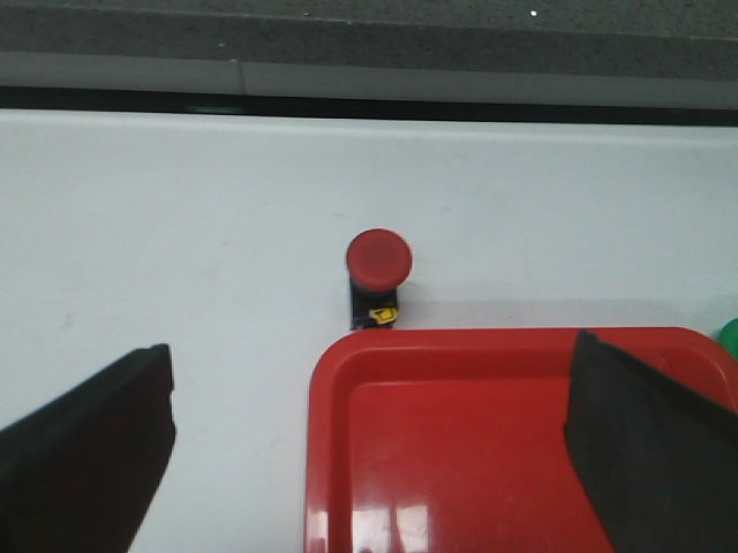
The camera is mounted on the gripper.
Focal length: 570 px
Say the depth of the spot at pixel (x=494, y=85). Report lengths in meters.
0.433 meters.
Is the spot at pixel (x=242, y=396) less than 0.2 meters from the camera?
No.
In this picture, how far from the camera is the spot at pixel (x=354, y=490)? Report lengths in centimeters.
32.4 centimeters.
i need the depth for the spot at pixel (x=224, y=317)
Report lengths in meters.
0.369 meters.
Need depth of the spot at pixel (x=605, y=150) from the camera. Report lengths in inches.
18.1 inches.
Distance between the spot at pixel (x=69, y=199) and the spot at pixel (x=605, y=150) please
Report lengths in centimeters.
40.5 centimeters.
